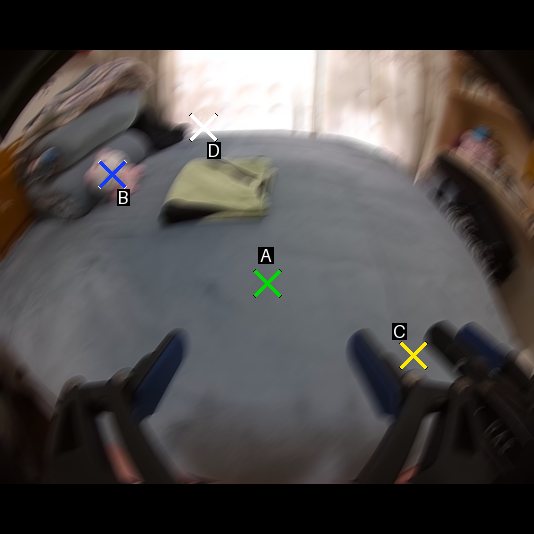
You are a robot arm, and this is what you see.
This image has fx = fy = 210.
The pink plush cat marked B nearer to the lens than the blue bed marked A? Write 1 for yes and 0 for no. 0
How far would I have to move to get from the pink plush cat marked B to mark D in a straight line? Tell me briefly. 83.2 centimeters or so.
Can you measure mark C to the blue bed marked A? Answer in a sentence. The distance is about 28.2 centimeters.
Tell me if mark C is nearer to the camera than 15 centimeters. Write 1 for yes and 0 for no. 0
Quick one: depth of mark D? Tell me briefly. Approximately 102.5 centimeters.
